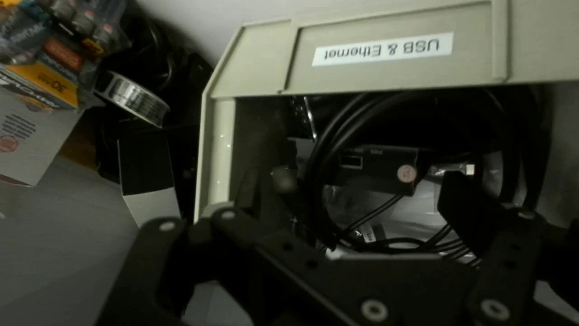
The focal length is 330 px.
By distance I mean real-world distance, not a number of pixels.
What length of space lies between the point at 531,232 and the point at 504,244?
2.0 centimetres

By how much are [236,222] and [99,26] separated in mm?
216

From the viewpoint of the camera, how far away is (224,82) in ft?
0.660

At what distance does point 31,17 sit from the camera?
0.739 ft

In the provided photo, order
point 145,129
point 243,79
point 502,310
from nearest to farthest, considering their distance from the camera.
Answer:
point 502,310 → point 243,79 → point 145,129

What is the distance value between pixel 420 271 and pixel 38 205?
38.5 centimetres

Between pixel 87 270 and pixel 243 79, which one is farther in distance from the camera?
pixel 87 270

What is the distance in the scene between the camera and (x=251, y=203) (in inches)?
4.96

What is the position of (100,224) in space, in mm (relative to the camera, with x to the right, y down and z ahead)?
(-225, 72, 394)

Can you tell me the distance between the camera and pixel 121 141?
0.328 metres

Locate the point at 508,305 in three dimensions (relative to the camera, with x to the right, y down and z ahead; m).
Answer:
(0.045, 0.029, 0.069)

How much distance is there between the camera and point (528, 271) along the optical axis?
3.21 inches

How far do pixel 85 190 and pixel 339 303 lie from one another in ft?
1.278

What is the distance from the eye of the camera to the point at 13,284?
12.98 inches

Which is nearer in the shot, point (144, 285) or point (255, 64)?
point (144, 285)

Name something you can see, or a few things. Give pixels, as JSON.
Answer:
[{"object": "bin", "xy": [384, 74]}, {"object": "black cable", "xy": [319, 159]}]

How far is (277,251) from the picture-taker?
3.47 inches

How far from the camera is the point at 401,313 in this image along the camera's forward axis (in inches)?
2.96
